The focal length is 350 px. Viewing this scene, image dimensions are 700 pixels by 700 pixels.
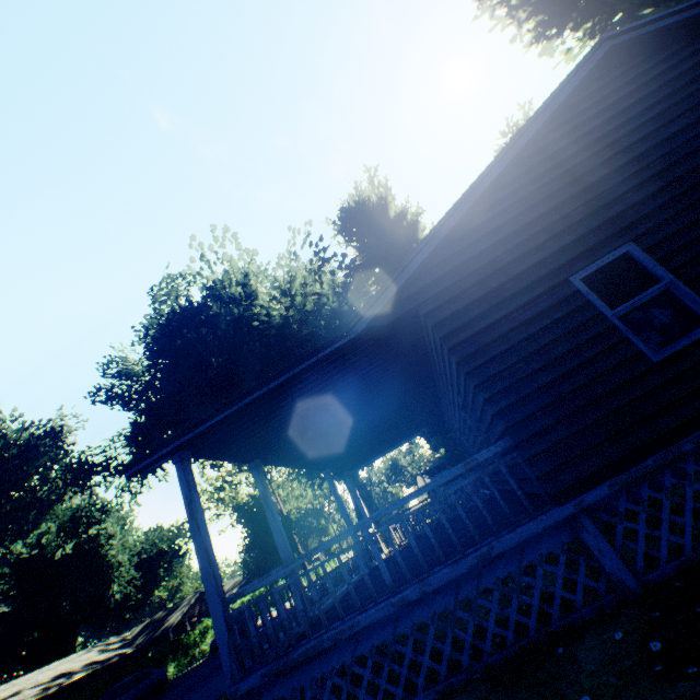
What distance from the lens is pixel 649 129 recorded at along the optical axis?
576cm

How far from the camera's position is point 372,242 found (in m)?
20.5

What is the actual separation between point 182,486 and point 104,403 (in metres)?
29.0

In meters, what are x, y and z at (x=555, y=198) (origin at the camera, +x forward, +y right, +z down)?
(5.82, 3.41, -2.52)

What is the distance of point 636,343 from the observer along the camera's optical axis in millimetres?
4719

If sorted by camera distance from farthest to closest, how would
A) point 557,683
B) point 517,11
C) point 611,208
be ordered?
1. point 517,11
2. point 611,208
3. point 557,683

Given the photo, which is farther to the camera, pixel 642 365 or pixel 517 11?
pixel 517 11

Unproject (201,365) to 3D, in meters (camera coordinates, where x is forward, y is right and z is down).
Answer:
(22.42, -9.49, 1.02)

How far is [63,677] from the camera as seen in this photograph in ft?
100

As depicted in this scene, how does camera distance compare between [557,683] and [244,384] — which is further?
[244,384]

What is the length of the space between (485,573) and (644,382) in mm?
3213

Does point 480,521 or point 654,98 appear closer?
point 654,98

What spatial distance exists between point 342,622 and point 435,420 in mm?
11170

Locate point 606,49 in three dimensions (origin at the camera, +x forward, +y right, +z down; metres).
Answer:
(5.92, 4.34, -5.08)

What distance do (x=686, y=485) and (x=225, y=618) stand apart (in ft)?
20.6

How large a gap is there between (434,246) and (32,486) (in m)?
35.2

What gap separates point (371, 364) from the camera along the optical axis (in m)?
6.96

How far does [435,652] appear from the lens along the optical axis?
5.27 meters

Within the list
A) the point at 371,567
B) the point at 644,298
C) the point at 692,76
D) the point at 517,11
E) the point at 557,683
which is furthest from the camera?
the point at 517,11

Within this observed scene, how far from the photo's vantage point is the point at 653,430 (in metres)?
4.35

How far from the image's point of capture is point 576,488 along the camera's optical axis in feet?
14.3

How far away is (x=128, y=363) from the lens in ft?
117

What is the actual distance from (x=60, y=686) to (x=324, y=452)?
4024 centimetres
